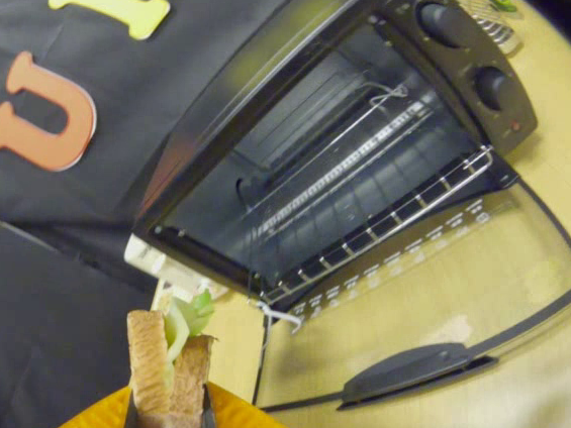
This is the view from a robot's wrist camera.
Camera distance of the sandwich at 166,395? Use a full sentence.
In this image, the depth of the sandwich at 166,395 is roughly 0.098m.
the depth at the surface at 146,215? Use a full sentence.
From the viewpoint of this photo, the surface at 146,215 is 0.256m away.
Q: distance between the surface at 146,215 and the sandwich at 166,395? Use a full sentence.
A string stretched from the surface at 146,215 to the sandwich at 166,395 would measure 0.192m.
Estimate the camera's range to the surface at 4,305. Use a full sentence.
The distance from the camera to the surface at 4,305 is 0.566m.
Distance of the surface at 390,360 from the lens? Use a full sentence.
The distance between the camera and the surface at 390,360 comes out to 0.235m.
